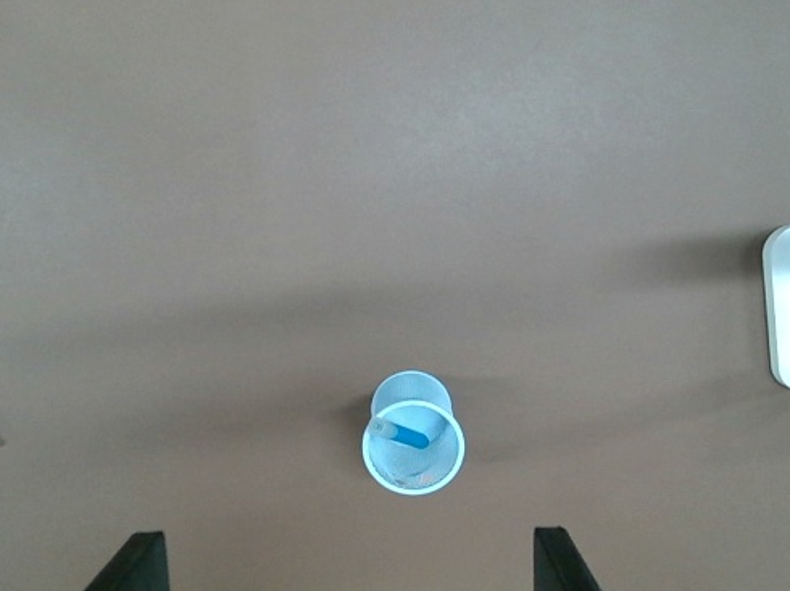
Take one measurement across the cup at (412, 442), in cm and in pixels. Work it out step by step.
True size ~ 12.4 cm
Edges: (412, 371), (412, 495)
Size in pixels = 495 - 371 = 124 px
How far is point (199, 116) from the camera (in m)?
0.592
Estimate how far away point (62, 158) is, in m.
0.601
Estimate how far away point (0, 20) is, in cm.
57.8
